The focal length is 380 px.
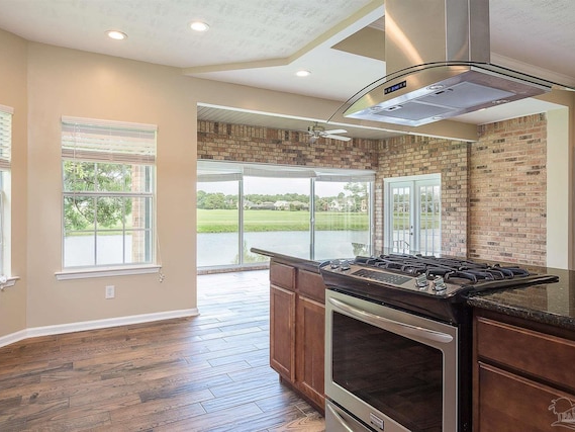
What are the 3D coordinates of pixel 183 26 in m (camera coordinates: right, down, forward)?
(-0.92, -1.66, 3.29)

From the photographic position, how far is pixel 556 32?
352 cm

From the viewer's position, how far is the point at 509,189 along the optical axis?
6208mm

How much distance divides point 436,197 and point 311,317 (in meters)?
6.00

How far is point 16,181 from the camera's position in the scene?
3491 millimetres

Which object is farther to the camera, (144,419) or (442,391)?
(144,419)

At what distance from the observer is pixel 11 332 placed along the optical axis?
344 centimetres

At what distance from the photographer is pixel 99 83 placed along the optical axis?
12.7 feet

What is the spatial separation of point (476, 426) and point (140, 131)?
3906 mm

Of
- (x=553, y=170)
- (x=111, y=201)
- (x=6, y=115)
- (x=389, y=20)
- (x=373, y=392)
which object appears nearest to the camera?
(x=373, y=392)

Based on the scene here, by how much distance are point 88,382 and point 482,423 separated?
251 cm

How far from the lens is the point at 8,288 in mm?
3424

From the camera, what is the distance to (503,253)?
6.33 metres

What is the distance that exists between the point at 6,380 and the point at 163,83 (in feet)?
10.3

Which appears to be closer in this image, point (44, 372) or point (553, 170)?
point (44, 372)

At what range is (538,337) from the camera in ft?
3.78

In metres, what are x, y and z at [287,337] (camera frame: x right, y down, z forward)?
(0.00, 0.81, 2.50)

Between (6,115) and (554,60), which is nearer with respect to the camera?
(6,115)

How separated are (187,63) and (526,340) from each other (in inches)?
159

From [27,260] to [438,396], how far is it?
3.78 metres

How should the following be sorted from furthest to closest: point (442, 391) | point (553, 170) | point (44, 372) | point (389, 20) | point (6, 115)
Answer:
point (553, 170), point (6, 115), point (44, 372), point (389, 20), point (442, 391)

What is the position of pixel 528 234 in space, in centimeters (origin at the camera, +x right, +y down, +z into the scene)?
(374, 28, 590)

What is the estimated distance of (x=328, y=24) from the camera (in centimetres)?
319
